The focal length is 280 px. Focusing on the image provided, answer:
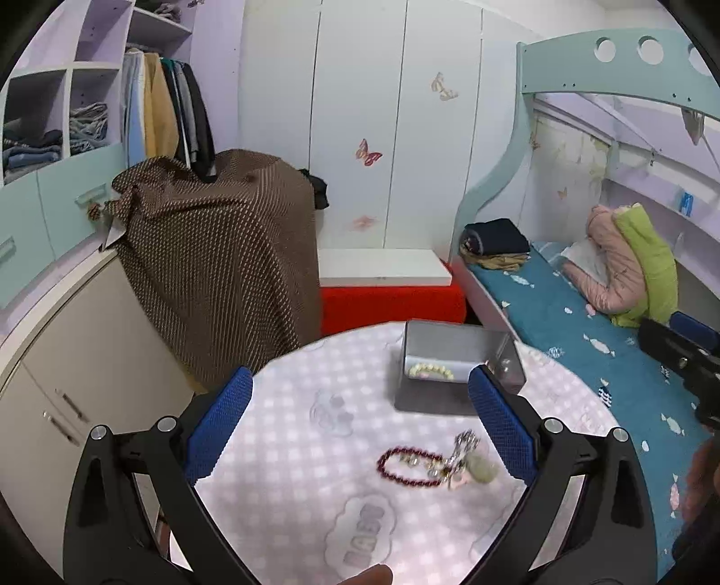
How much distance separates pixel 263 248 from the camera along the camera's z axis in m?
0.592

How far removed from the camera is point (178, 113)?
2.300 feet

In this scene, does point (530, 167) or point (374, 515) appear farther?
point (530, 167)

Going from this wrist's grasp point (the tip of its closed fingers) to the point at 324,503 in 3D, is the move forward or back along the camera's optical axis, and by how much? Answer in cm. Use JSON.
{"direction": "forward", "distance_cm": 7.2}

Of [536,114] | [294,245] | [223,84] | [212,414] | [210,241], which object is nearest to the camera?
[212,414]

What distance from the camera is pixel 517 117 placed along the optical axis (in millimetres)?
1055

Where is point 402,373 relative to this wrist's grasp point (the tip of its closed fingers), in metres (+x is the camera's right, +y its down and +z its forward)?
(0.043, 0.052, 0.143)

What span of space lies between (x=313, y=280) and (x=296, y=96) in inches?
33.43

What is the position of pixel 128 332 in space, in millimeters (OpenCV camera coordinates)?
(-665, 124, 576)

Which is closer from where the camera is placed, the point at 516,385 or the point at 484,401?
the point at 484,401

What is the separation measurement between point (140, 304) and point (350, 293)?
0.815 m

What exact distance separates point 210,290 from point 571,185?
6.308ft

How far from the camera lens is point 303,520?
18.4 cm

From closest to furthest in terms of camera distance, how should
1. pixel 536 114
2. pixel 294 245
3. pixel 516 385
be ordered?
pixel 516 385 < pixel 294 245 < pixel 536 114

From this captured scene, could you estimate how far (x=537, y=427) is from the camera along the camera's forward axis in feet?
0.204

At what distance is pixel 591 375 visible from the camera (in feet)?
2.118

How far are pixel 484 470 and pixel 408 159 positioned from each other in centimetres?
128.2

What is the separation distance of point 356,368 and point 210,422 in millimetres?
295

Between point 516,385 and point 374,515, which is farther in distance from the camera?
point 516,385

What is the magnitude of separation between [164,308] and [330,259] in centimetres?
80.1

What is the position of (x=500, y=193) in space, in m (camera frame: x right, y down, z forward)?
(0.756, -0.522, 1.298)

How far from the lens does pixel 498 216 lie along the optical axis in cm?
136.7

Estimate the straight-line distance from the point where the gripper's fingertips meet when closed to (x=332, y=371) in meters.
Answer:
0.235

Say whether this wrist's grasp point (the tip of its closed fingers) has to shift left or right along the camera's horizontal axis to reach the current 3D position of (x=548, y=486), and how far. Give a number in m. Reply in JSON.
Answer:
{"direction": "right", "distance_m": 0.044}

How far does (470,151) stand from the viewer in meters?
1.190

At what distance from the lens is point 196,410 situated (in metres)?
0.071

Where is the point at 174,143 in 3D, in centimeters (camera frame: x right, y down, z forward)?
(-66.1, -52.0, 71.5)
